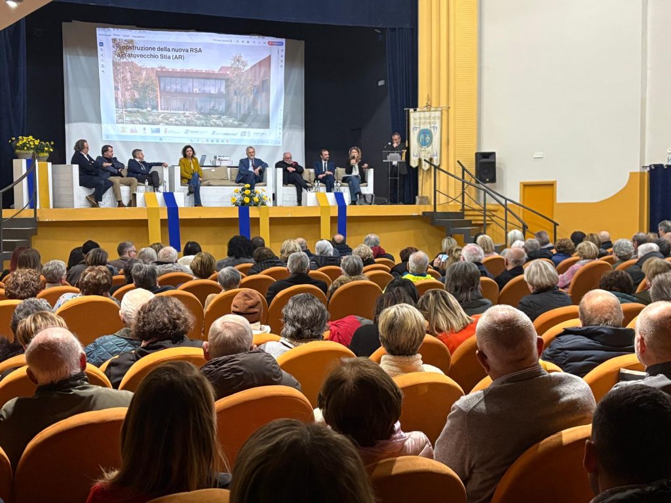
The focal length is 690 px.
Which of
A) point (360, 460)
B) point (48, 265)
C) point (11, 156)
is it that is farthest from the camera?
point (11, 156)

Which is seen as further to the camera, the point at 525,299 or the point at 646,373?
the point at 525,299

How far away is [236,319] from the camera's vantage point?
8.54ft

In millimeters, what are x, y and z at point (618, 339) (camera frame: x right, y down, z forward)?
(1168, 364, 2844)

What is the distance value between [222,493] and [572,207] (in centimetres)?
1118

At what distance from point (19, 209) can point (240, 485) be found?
9.85 metres

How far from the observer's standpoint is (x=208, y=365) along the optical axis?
7.79 ft

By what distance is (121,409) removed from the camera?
190 centimetres

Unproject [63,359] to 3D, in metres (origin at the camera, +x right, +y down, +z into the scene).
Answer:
(-0.85, 0.34, 2.15)

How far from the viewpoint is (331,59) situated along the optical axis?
15.3 m

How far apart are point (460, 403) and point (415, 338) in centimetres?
70

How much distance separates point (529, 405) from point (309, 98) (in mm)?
13891

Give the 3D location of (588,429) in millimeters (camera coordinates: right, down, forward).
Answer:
(631, 444, 1717)

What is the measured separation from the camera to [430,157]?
1205 centimetres

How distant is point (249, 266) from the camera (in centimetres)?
666

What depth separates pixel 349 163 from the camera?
12719 millimetres

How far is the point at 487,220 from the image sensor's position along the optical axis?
39.1 ft

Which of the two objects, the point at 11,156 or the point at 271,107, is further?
the point at 271,107

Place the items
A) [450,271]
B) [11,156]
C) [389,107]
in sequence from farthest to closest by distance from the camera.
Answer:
[389,107]
[11,156]
[450,271]

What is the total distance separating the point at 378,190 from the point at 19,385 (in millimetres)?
12362

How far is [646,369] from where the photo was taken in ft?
7.27

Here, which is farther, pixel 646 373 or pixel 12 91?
pixel 12 91

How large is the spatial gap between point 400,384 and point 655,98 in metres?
10.5
